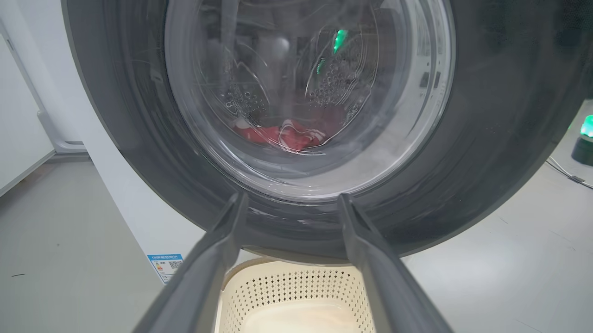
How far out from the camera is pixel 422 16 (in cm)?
26.4

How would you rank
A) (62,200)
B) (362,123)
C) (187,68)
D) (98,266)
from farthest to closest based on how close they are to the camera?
(62,200)
(98,266)
(362,123)
(187,68)

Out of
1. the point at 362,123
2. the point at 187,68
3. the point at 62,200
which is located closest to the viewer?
the point at 187,68

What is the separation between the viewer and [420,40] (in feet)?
0.912

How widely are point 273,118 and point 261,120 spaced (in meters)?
0.020

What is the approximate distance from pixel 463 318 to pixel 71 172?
137.3 cm

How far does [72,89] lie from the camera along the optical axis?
251 millimetres

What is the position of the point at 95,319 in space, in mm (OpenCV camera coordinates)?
(-417, 293, 447)

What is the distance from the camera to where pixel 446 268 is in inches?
23.15

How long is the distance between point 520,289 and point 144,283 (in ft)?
3.007

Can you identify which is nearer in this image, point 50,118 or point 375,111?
point 375,111

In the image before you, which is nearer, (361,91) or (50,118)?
(361,91)

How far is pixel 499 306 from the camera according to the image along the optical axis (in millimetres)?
503

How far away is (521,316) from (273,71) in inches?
28.99

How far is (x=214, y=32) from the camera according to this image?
0.272 m

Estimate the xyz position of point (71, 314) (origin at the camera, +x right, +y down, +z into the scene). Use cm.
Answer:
(-47.4, 28.8, 44.9)

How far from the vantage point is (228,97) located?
333mm

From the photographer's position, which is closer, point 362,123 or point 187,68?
point 187,68

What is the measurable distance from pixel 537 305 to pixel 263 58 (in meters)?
0.801

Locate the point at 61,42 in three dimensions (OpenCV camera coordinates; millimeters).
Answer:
(-250, -146, 224)

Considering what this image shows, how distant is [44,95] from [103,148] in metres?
0.904

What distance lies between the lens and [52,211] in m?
0.693

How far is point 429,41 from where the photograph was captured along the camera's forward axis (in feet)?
0.908
